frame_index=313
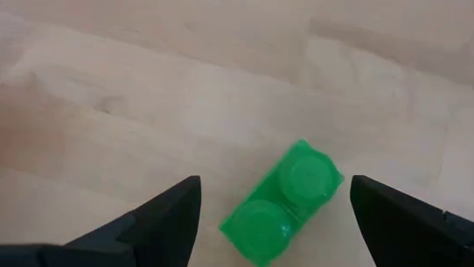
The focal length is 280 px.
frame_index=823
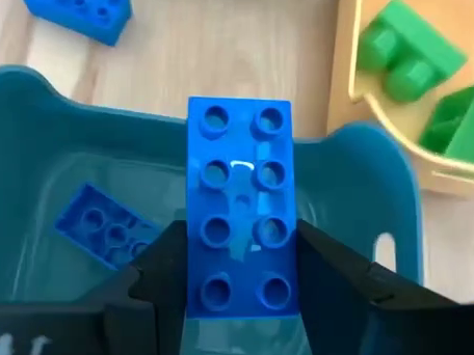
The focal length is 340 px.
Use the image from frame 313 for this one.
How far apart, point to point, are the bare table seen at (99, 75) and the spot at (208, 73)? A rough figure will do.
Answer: Approximately 7 centimeters.
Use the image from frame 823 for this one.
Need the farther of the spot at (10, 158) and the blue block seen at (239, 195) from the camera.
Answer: The spot at (10, 158).
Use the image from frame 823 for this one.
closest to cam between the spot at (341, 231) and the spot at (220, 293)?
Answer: The spot at (220, 293).
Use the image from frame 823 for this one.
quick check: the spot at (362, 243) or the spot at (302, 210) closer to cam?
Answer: The spot at (362, 243).
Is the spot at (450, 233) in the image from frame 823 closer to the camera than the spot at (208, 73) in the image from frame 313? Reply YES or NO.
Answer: NO.
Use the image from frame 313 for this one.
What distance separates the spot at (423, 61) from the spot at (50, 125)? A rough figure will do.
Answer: Approximately 22 centimeters.
